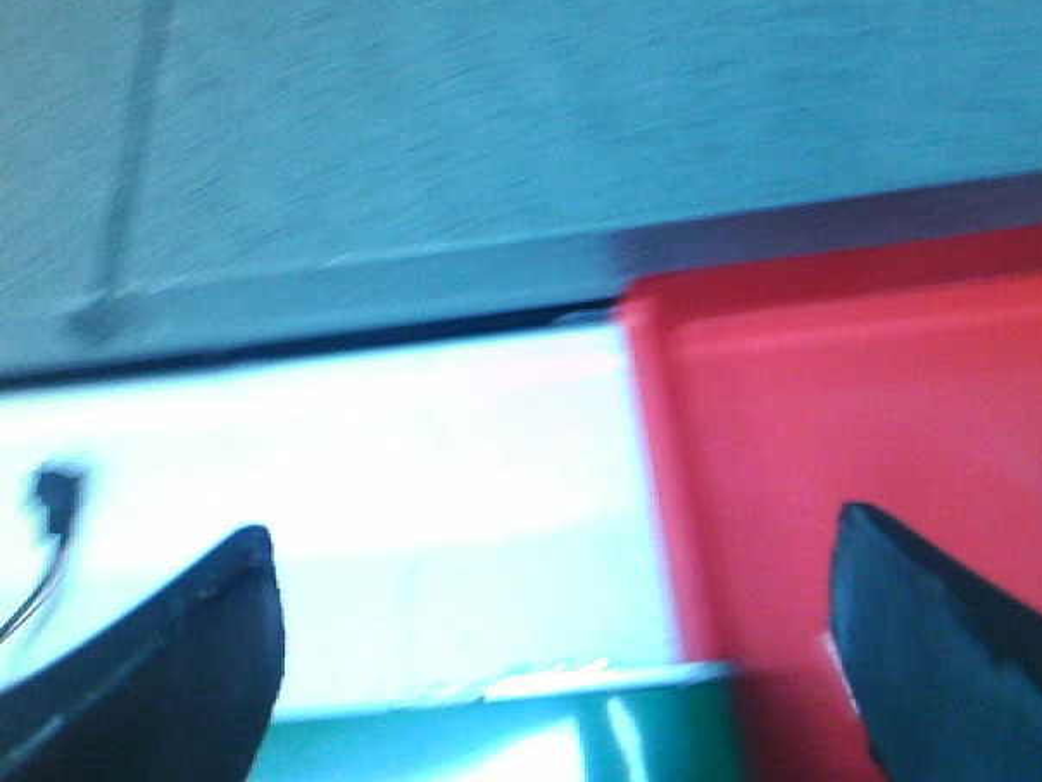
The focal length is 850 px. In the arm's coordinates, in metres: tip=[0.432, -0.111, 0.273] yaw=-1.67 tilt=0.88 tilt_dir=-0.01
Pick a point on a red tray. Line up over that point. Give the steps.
Red tray: pixel (922, 380)
Going straight down, the gripper lands at: (632, 728)
Gap right in the picture ≈ 0.134 m
Gap up in the picture ≈ 0.143 m
Picture right, in the arm's axes = (cos(yaw), sin(yaw)) = (cos(-1.67), sin(-1.67)) = (-0.099, -0.995)
Picture up, in the arm's axes = (-sin(yaw), cos(yaw)) = (0.995, -0.099)
Move = gap right × picture right + gap up × picture up = 0.134 × (-0.099, -0.995) + 0.143 × (0.995, -0.099) = (0.129, -0.147) m
Goal = tip + move = (0.432, -0.111) + (0.129, -0.147) = (0.561, -0.258) m
Length of the move = √(0.129² + (-0.147)²) = 0.196 m
Lined up to begin with (within 0.02 m)? 0.196 ≥ 0.02, so no
